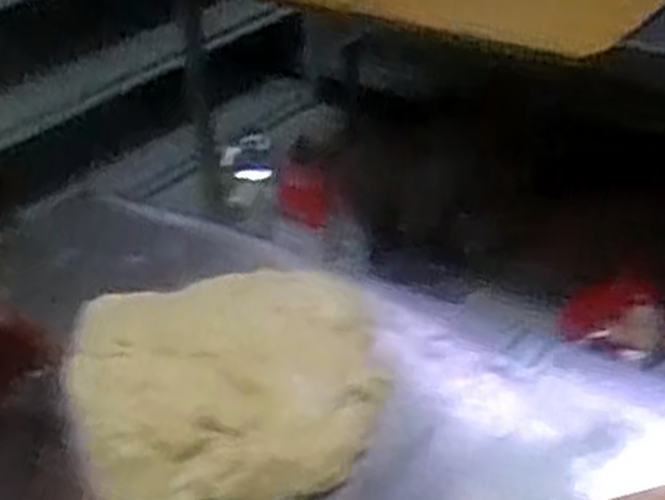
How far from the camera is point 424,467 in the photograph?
0.715 meters

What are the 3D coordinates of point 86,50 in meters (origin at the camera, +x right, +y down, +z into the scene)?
(-0.638, -0.517, 2.595)

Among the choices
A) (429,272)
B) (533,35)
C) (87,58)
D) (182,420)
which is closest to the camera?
(182,420)

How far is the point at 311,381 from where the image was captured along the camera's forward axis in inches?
28.71

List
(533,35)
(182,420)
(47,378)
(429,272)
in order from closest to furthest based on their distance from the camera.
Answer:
(47,378)
(182,420)
(533,35)
(429,272)

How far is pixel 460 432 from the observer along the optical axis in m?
0.746

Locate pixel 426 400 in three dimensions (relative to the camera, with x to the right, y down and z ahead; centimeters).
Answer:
(7.3, 11.7, 76.5)

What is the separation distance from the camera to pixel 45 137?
2.748m

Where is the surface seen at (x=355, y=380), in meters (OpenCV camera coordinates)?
(0.017, 0.099, 0.752)

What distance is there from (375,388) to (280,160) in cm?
132.7

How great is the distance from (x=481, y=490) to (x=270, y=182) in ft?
4.812

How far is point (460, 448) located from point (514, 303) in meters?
1.109

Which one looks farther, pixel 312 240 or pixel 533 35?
pixel 312 240

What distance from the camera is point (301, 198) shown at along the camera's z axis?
209.0cm

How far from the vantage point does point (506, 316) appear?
177.2 centimetres

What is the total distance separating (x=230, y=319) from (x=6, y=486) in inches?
12.30

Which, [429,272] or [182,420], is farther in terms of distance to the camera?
[429,272]

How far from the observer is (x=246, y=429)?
2.278ft

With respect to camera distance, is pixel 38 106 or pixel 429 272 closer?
pixel 429 272

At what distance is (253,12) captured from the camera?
2.325 m

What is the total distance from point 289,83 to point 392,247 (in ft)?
2.230

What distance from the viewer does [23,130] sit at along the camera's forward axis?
2694 millimetres

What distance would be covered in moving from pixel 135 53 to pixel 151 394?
1.951 meters
